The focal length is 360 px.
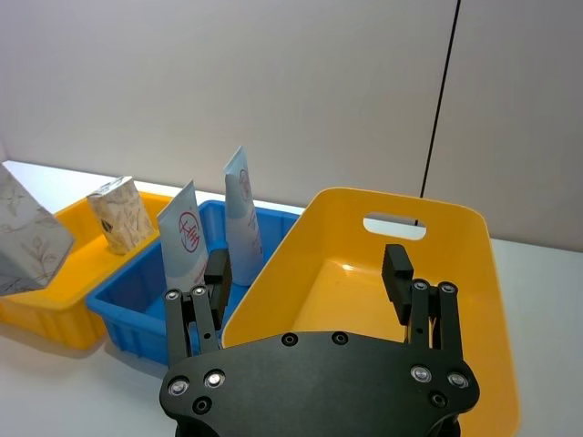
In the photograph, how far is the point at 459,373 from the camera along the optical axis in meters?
0.104

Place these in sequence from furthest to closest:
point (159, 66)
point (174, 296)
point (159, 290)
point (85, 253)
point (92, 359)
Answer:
point (159, 66) → point (85, 253) → point (159, 290) → point (92, 359) → point (174, 296)

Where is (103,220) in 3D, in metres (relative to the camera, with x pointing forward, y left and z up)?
(0.492, 0.263, -0.006)

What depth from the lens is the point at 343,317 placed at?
39.6 centimetres

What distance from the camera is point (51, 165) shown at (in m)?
0.814

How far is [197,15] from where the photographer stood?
516mm

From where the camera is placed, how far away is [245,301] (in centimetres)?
26.6

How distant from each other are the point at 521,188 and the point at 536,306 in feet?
0.498

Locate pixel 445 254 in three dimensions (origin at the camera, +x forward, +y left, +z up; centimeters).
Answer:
(39.4, -16.9, -4.2)

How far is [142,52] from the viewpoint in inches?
22.90

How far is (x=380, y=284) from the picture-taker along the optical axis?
433 mm

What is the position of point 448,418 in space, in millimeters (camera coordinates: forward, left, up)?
(95, -42, -54)

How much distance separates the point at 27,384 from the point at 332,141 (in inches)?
18.13

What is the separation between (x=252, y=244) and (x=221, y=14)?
1.102 ft

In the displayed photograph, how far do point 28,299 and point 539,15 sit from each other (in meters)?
0.604

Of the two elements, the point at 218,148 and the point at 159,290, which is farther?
the point at 218,148

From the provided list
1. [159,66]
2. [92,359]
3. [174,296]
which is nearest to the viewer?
[174,296]

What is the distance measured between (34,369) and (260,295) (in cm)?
26.4

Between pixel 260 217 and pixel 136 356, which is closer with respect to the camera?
pixel 136 356

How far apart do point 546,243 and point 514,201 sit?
3.16 inches

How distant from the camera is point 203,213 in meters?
0.498

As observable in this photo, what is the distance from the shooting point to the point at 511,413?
184mm
